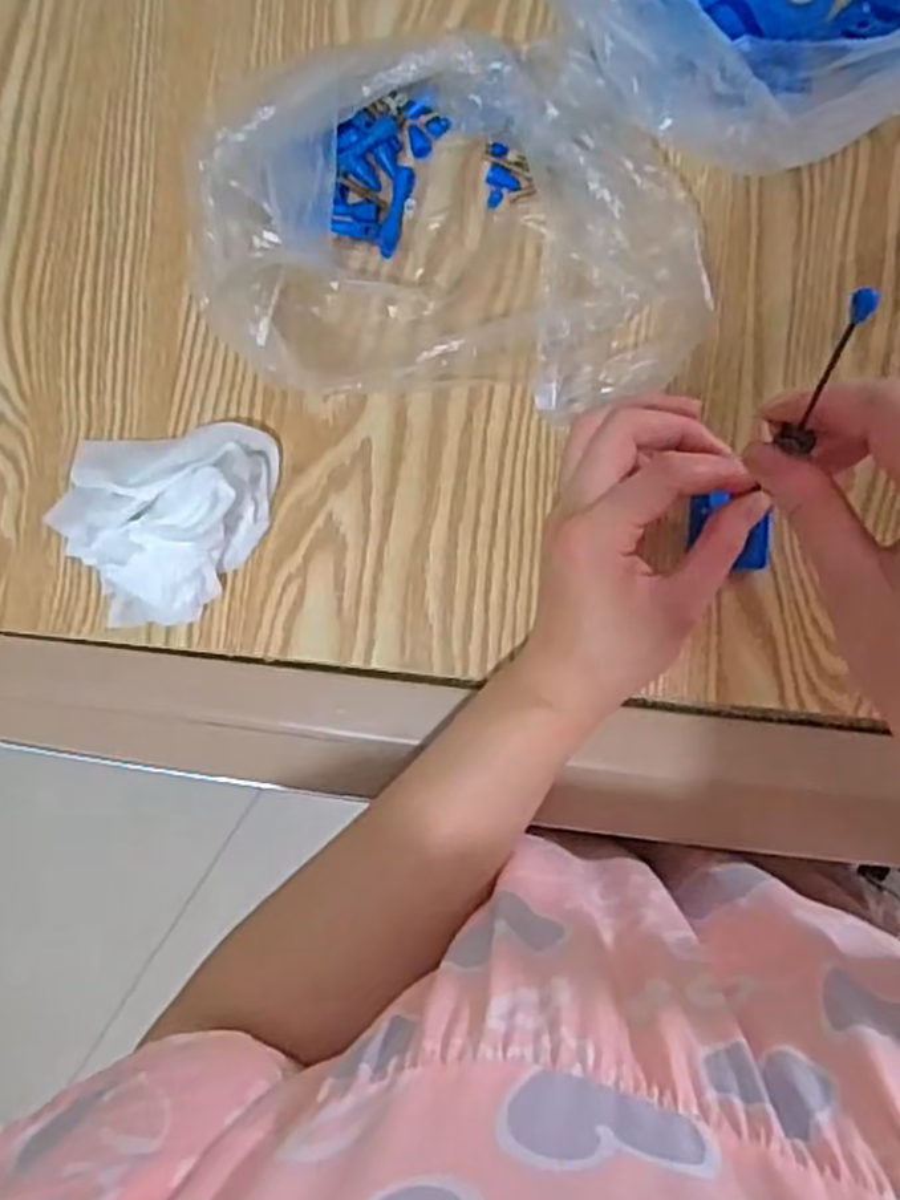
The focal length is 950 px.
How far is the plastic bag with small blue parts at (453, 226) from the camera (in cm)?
40.5
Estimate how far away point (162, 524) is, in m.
0.41
